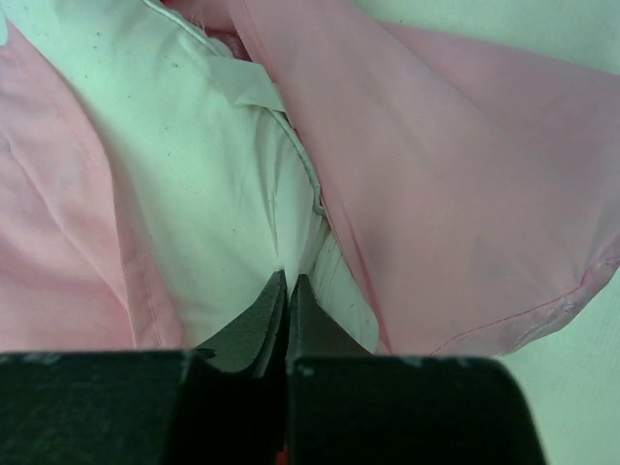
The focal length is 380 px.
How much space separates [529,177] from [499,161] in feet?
0.054

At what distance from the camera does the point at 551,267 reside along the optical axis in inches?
7.17

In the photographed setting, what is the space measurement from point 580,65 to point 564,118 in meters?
0.031

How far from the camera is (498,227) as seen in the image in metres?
0.187

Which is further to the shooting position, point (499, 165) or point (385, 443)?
point (499, 165)

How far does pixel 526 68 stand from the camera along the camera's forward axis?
0.200m

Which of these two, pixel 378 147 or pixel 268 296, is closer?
pixel 268 296

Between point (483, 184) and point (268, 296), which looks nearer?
point (268, 296)

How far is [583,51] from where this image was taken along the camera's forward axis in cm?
21.2

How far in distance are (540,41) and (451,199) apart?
115mm

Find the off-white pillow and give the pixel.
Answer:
(214, 165)

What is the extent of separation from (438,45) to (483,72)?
0.029 m

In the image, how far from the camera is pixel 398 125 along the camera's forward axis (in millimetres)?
191

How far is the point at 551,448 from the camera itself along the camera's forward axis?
25.6 centimetres

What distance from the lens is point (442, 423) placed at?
0.097 ft

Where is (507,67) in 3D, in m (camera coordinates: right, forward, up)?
(0.106, 0.201, 0.091)

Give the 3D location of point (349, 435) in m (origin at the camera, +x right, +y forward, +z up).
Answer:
(0.003, 0.029, -0.015)

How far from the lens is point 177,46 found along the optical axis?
0.169m
